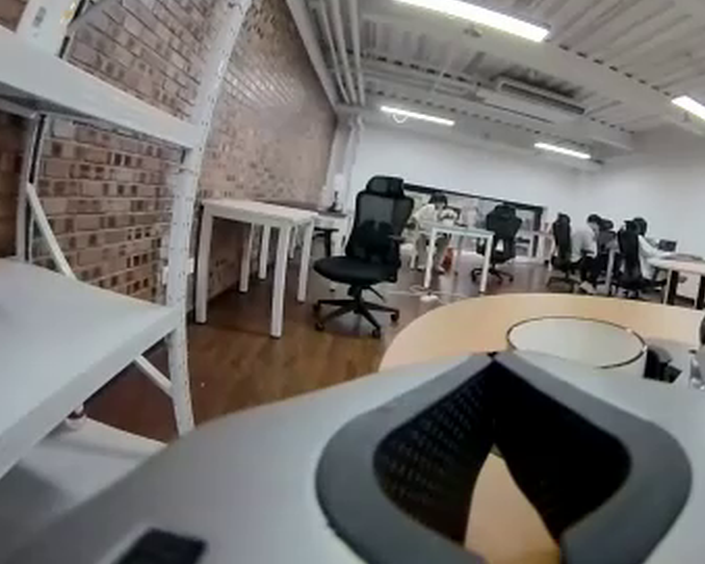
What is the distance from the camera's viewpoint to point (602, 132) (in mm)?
3175

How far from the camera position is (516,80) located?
113.54 inches

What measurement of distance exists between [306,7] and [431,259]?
266.2 cm

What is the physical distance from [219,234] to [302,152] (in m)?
1.840

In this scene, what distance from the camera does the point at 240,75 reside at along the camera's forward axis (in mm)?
1752

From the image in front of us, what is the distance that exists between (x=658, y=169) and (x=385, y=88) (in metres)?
4.195

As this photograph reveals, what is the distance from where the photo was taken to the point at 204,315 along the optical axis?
203.9 centimetres

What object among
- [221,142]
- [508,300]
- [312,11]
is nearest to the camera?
[508,300]

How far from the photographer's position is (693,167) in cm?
221.7

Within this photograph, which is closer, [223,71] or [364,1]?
[223,71]

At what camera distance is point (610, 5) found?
3.845 ft

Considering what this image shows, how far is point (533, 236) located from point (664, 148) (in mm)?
2433

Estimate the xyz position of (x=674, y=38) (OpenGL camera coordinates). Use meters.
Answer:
(2.506, 1.954, -1.100)

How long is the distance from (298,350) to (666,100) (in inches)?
173.46

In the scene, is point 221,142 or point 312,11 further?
point 312,11

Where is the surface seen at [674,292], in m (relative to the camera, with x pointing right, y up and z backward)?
(2.354, -0.246, -1.575)

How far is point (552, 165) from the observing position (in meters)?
3.679

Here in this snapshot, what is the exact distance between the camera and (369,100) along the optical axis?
4.019 metres

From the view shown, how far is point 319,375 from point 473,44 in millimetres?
2868

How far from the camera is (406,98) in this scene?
3845 mm

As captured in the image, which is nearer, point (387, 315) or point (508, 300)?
point (508, 300)

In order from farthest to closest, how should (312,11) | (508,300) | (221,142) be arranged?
(312,11), (221,142), (508,300)

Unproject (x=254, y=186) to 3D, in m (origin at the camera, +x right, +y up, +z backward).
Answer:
(-0.814, 0.728, -2.566)
